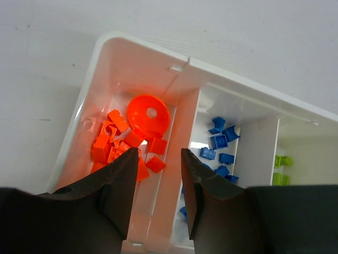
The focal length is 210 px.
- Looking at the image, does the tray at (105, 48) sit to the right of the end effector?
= no
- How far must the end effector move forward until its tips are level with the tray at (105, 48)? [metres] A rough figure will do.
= 0.05
